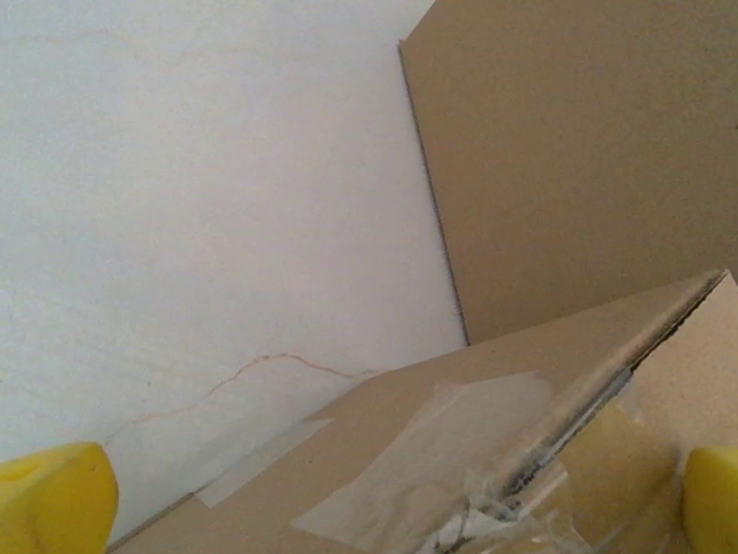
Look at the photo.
Along the viewing direction, how far away is pixel (256, 314)? [mm] Leave out the unit.
224

Estimate how far from the lens pixel (428, 278) is. [mm] Leave out the unit.
260

Checking: how far is pixel (585, 258) from my camera right now? [mm] Leave out the unit.
203

How far from the camera would you say pixel (565, 76) is? [mm] Leave out the unit.
201

